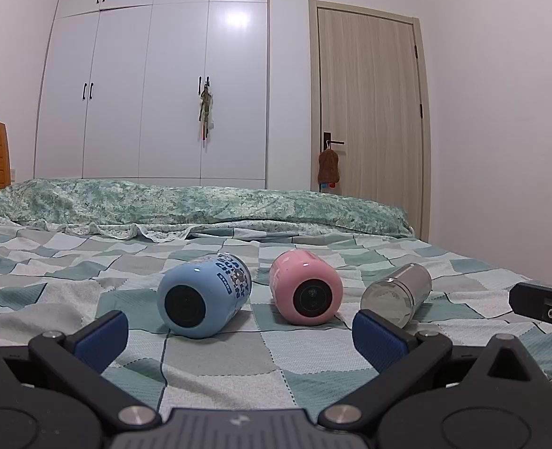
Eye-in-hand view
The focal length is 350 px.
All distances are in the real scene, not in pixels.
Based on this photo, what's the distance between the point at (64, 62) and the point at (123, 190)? roughly 1.72m
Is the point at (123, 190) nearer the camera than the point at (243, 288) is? no
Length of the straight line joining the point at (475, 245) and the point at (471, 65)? roughly 1.15m
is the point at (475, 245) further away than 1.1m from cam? yes
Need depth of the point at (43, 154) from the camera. roughly 2.16m
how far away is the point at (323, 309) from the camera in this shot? roughly 0.40m
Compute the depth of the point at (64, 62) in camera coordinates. roughly 2.12m
